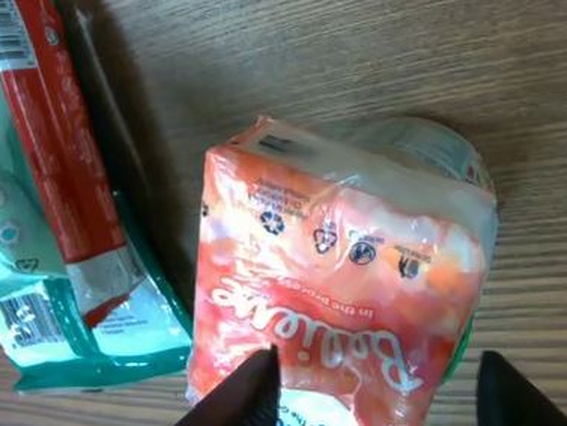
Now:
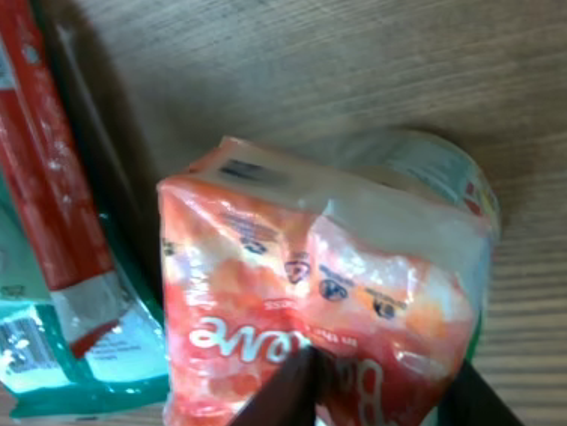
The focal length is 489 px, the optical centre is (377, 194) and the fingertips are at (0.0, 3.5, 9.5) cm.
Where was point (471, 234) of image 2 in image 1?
[480, 204]
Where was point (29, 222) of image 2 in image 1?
[47, 196]
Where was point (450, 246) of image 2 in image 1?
[462, 210]
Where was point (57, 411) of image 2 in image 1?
[62, 384]
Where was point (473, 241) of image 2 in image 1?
[482, 210]
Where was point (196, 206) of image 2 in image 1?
[235, 174]
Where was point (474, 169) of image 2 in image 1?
[474, 154]
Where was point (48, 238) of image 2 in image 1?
[65, 213]
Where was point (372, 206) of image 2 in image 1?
[394, 177]
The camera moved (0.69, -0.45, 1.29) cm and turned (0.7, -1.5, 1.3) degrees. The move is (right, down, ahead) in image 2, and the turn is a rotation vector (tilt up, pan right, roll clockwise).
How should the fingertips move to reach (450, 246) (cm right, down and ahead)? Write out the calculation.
In image 1: (462, 210)
Lens distortion: small
With the camera's turn undone = (462, 210) rotated by (-0.7, 1.5, -1.3) degrees = (476, 214)
Disparity in y = 214 - 246 = -32 px
Pixels from centre = 214 - 194 = 20 px
Depth = (focal length * move down - pixels from centre * move ahead) / disparity = (489 * (-0.45) - 20 * 1.29) / (-32) = (-220.05 - 25.8) / (-32) = -245.85 / (-32) = 7.7 cm
Right of the camera = (x - centre x) * depth / focal length = (450 - 377) * 7.7 / 489 = 1.1 cm
Down from the camera = (y - centre y) * depth / focal length = (246 - 194) * 7.7 / 489 = 0.8 cm
From the fingertips = (right, down, depth) - fingertips = (1.1, 0.8, 7.7) - (0.0, 3.5, 9.5) = (1.1, -2.7, -1.8) cm
Between the fingers? no
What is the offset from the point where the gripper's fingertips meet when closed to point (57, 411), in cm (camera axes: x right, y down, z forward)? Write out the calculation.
In image 1: (62, 384)
Lens distortion: small
With the camera's turn undone = (62, 384) rotated by (-0.7, 1.5, -1.3) degrees = (83, 395)
Disparity in x = 83 - 57 = 26 px
Pixels from centre = 83 - 377 = -294 px
Depth = (focal length * move right - pixels from centre * move ahead) / disparity = (489 * 0.69 - (-294) * 1.29) / 26 = (337.41 - (-379.26)) / 26 = 716.67 / 26 = 27.6 cm
Right of the camera: about -18.3 cm
Down from the camera: about 12.3 cm
From the fingertips = (right, down, depth) - fingertips = (-18.3, 12.3, 27.6) - (0.0, 3.5, 9.5) = (-18.3, 8.8, 18.1) cm
Between the fingers? no
